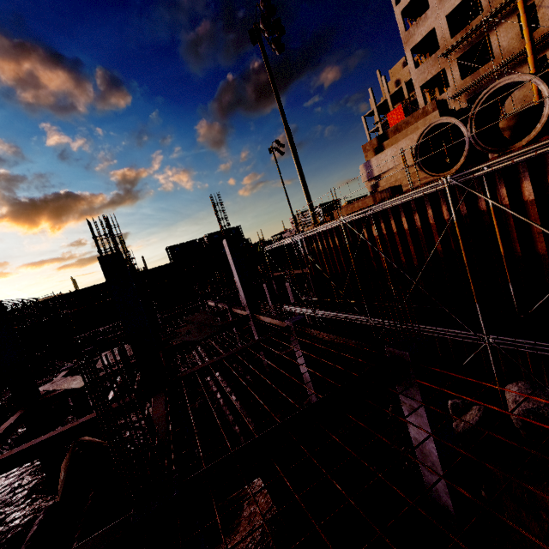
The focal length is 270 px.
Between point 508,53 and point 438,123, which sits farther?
point 508,53

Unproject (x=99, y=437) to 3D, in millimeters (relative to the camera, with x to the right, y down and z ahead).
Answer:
(-8640, 8088, 13586)

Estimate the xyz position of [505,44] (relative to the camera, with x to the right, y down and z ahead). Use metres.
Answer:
(19.61, -19.53, 23.28)

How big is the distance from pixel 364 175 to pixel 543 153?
30.7ft

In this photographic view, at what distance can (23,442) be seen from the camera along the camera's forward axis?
1431 centimetres

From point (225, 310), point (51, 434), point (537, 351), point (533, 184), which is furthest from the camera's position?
point (225, 310)

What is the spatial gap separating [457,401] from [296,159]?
13.3 metres

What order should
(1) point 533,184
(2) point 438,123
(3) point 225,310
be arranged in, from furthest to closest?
(3) point 225,310 → (2) point 438,123 → (1) point 533,184

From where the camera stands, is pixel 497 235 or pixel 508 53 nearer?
pixel 497 235

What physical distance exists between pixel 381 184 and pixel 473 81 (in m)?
22.5

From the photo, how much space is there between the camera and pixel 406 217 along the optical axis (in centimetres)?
954

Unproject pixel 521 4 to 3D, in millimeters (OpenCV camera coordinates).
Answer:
(18053, -19748, 20094)

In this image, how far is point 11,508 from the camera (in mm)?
10523

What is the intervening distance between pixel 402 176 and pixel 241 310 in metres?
11.1

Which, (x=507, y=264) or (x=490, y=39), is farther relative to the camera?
(x=490, y=39)

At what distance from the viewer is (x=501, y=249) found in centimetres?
716

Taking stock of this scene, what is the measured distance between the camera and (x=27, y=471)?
508 inches

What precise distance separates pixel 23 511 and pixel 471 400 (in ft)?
50.0

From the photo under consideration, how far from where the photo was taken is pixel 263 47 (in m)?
15.0

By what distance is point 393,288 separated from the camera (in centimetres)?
1089

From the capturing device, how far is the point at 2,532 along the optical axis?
9.32 meters

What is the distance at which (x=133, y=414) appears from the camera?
17328 mm

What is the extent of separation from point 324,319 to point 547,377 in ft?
34.1
